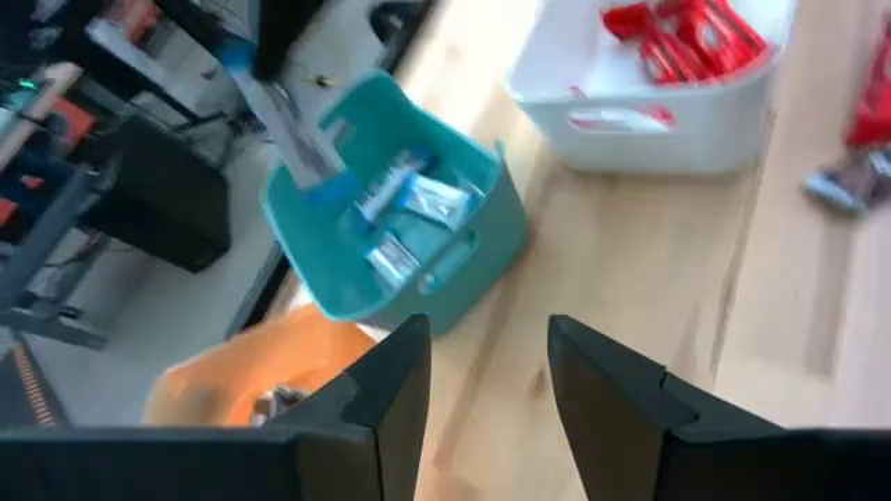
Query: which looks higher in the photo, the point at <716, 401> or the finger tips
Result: The finger tips.
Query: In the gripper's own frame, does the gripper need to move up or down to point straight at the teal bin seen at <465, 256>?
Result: Down.
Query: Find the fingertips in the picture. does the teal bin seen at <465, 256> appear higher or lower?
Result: Higher.
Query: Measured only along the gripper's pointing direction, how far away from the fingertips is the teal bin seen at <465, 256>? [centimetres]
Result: ~14.9 cm.
